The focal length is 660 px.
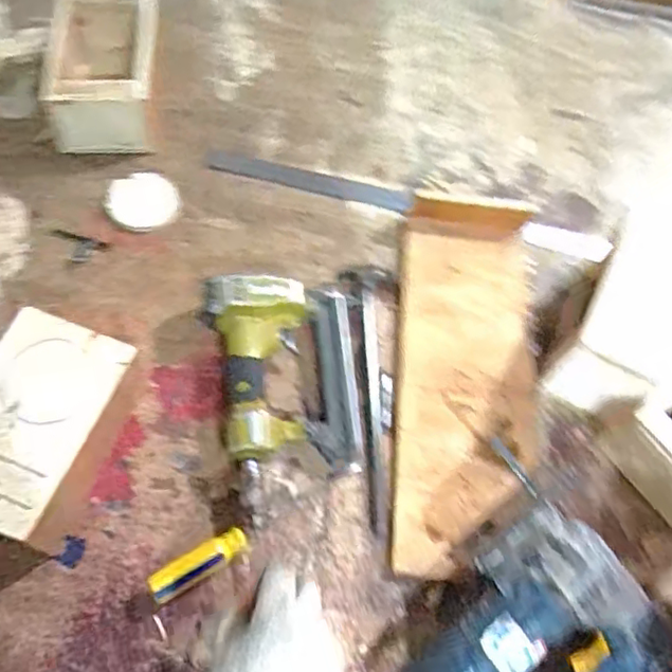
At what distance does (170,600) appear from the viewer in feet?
1.898

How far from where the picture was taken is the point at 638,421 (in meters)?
0.626

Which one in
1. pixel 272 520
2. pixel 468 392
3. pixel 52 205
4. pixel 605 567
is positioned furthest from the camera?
pixel 52 205

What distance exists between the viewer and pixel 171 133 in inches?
32.29

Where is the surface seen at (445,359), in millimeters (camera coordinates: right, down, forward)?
(115, 25, 704)

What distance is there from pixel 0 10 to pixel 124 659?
901 millimetres

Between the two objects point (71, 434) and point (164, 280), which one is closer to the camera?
point (71, 434)

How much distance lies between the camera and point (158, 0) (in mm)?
843

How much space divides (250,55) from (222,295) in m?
0.396

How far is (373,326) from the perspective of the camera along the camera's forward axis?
72.1 centimetres

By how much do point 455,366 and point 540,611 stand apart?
0.253 meters

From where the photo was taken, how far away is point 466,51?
870 millimetres

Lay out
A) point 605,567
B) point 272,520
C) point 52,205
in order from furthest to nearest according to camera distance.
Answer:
point 52,205 > point 272,520 > point 605,567

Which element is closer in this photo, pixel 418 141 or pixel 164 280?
pixel 164 280

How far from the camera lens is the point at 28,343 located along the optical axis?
1.980ft

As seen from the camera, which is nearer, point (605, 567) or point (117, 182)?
point (605, 567)

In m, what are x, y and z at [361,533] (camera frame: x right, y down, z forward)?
(0.024, 0.191, 0.630)

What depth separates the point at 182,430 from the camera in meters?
0.663

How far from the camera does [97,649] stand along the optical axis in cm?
56.9

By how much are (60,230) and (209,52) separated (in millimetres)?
315

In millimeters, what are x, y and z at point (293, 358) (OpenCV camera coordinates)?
(-47, 25, 720)

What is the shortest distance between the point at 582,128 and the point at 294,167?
36.5 cm

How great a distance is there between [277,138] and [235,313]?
11.07 inches
